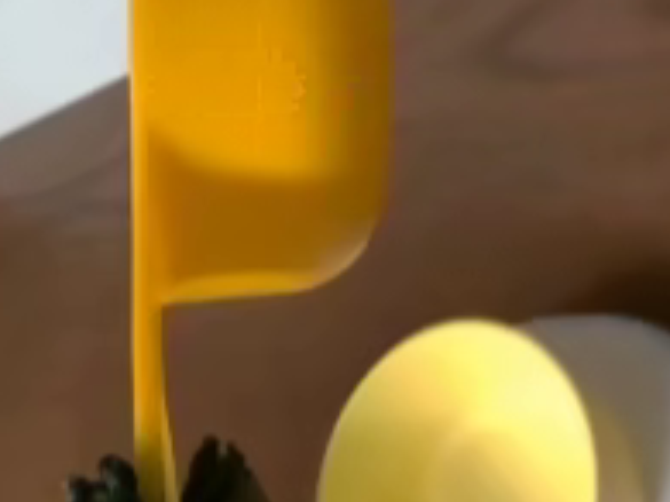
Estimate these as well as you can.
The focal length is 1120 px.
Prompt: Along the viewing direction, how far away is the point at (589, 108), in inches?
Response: Approximately 20.5in.

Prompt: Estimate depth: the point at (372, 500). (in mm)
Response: Close to 445mm.

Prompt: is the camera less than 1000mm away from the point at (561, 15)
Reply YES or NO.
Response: YES

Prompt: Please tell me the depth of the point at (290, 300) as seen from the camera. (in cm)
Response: Somewhere near 62.1cm.

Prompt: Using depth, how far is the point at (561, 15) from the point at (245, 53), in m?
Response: Close to 0.463m.

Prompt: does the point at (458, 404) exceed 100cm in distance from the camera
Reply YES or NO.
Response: NO

